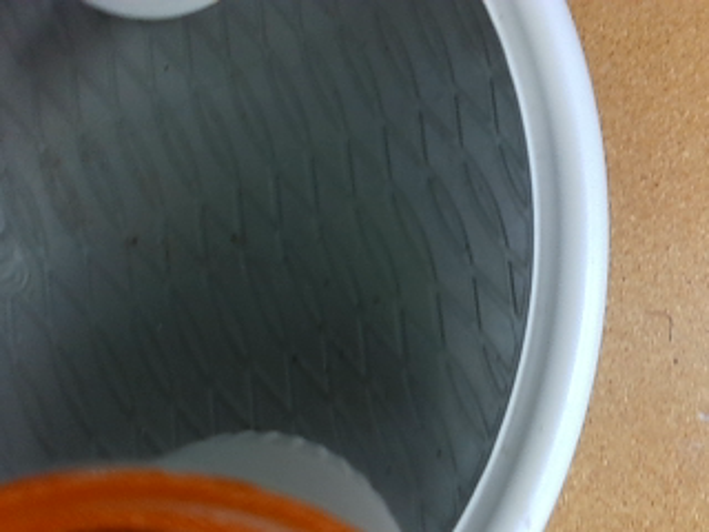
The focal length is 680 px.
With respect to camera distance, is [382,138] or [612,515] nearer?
[382,138]

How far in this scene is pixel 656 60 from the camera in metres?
0.365

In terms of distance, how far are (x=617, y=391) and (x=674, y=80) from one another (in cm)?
16.8

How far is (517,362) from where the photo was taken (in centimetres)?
16.8

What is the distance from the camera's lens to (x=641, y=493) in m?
0.347

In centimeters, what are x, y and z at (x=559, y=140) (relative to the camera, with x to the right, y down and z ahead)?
(4.8, -3.1, 16.8)

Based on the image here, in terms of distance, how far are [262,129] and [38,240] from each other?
0.198 feet

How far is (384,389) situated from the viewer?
167 millimetres

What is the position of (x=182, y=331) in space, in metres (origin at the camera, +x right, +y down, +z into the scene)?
(-0.045, 0.016, 0.166)

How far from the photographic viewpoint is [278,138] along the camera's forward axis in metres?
0.171

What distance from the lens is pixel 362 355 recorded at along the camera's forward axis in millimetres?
167

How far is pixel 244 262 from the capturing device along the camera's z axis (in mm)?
168

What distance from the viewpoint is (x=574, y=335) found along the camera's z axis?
16.1 cm

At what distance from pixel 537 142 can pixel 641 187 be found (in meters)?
0.214

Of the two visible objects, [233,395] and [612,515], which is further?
[612,515]

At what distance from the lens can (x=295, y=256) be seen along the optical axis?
169 millimetres

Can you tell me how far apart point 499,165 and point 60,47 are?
4.45 inches

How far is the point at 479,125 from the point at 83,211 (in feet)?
0.331

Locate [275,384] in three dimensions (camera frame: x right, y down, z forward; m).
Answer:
(-0.022, 0.029, 0.166)

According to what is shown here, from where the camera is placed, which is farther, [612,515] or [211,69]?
[612,515]

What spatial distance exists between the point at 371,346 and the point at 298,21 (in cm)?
8.5
